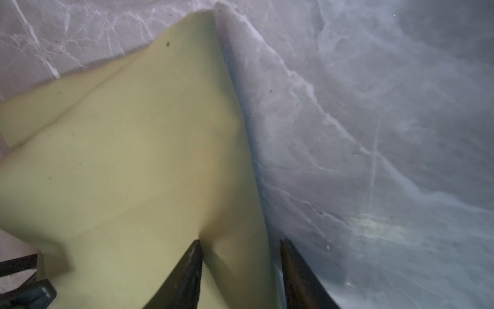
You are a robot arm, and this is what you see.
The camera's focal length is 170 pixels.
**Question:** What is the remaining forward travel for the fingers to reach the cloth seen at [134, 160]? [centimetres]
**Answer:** 3.0

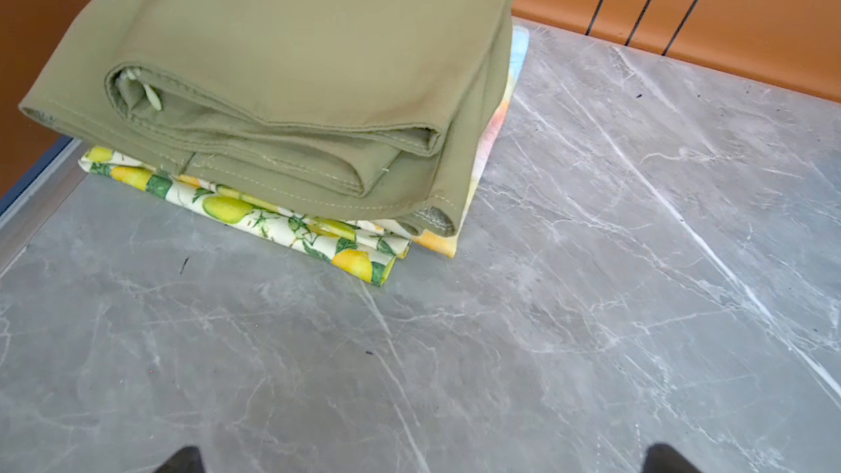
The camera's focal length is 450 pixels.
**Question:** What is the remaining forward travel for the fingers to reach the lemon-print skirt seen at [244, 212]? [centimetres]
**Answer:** 14.6

